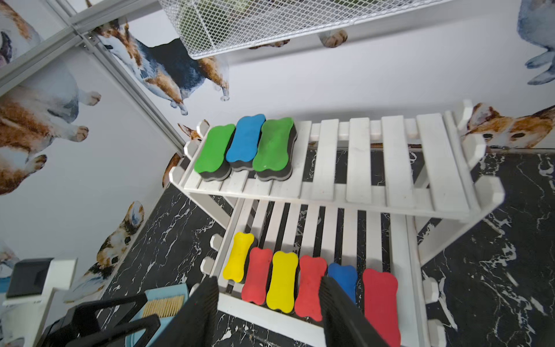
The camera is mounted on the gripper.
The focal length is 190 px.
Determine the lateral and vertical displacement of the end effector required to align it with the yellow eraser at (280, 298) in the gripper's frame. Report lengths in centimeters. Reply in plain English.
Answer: It's 1.4 centimetres right and 16.4 centimetres down in the gripper's frame.
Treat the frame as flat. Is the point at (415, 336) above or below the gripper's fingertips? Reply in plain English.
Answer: The point at (415, 336) appears below the gripper's fingertips in the frame.
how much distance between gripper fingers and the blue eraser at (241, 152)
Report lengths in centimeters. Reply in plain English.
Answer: I estimate 14.6 centimetres.
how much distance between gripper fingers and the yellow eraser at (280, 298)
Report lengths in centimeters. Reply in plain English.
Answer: I estimate 19.3 centimetres.
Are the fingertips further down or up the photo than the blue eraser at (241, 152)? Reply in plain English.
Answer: The fingertips are further down in the photo.
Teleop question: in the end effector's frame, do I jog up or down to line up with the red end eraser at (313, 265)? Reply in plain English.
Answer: Move the gripper down.
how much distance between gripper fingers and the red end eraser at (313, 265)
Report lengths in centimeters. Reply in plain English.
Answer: I estimate 19.3 centimetres.
